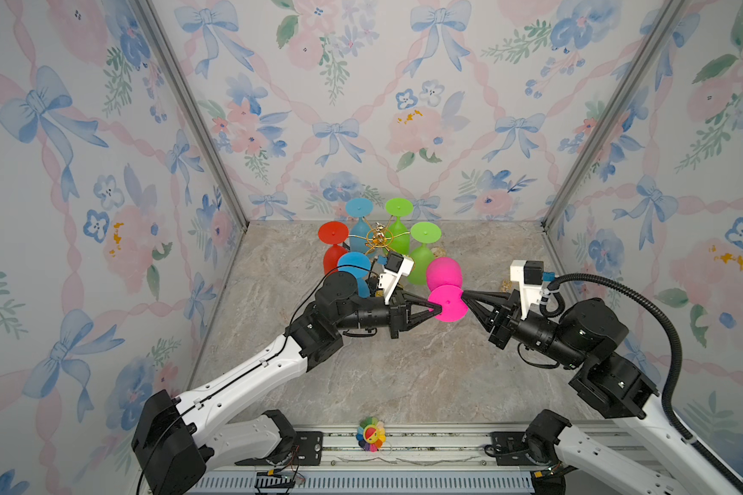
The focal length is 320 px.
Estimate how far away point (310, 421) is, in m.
0.800
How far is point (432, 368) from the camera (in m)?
0.884
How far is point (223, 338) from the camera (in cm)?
93.5
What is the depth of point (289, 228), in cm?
121.4
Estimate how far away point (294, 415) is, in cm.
80.9
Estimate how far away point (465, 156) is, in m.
1.056
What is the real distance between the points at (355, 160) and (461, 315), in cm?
67.3
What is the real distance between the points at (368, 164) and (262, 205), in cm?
44.5
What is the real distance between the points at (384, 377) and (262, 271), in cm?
54.4
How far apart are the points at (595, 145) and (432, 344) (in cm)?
78.5
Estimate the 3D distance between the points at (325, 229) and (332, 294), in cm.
31.7
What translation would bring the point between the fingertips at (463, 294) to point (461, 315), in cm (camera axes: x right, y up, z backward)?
0.0, -3.9, -1.3
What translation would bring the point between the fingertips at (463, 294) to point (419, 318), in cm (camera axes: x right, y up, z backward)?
-7.8, -4.7, -1.5
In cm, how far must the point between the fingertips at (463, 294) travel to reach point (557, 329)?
15.8
